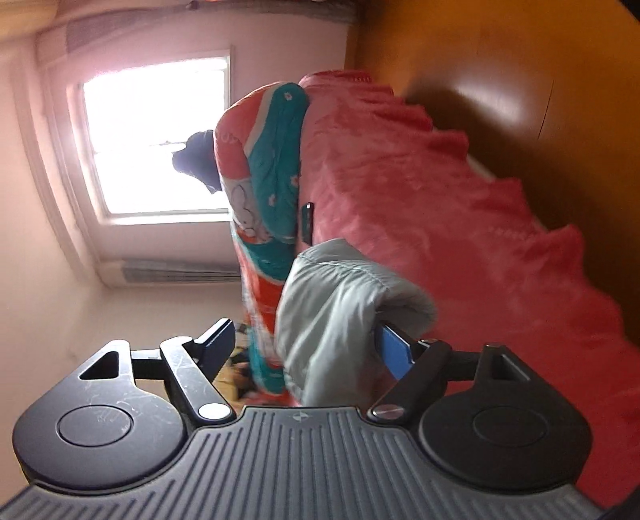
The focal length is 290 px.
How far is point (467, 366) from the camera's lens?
0.254 feet

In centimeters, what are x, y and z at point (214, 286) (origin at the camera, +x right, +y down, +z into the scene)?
(-85.8, 32.9, 277.8)

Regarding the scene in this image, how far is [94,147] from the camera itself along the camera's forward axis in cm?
191.2

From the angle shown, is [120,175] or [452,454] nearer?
[452,454]

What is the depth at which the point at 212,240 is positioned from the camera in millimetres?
2525

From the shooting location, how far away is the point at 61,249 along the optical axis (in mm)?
2047

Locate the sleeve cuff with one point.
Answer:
(344,296)

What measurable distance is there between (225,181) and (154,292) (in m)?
2.41

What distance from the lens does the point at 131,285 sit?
2.68 m

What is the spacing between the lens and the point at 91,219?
222.1 cm

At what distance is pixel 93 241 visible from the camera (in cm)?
238.1

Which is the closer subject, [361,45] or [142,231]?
[361,45]

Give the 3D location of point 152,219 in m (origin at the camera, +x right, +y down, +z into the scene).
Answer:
(-1.317, -0.287, 2.354)

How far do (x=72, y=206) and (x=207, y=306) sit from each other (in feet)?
5.23

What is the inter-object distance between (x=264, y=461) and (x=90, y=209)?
113.31 inches

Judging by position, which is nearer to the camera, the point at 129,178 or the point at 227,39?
the point at 227,39

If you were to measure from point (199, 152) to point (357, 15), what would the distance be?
1.44 m

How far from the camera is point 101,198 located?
2.22 meters
